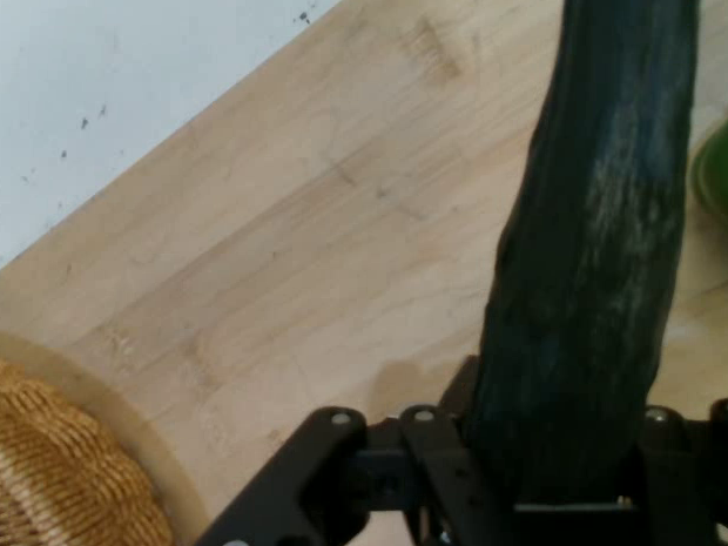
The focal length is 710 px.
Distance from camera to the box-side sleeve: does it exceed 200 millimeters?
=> I can't find the box-side sleeve in this picture.
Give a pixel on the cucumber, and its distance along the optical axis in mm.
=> <597, 258>, 109 millimeters
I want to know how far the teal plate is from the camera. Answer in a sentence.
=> I can't spot any teal plate.
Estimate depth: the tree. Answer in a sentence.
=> This image doesn't seem to have a tree in it.
